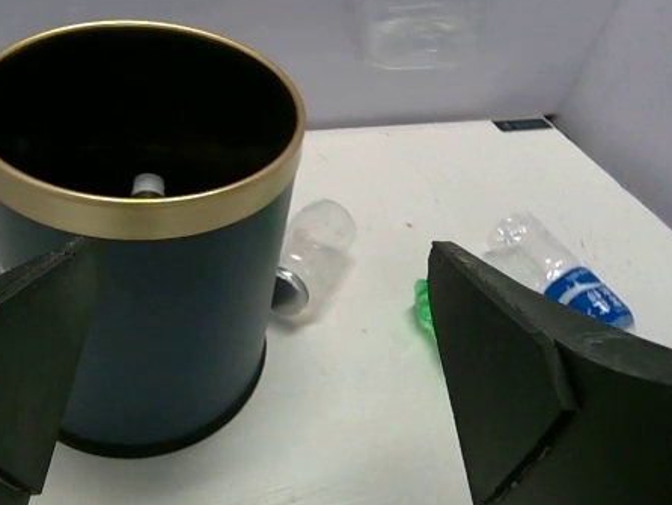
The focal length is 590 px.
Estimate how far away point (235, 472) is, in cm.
47.4
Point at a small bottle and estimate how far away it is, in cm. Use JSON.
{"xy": [528, 254], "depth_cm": 72.4}
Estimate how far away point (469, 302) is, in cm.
11.5
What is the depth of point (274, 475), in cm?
47.6
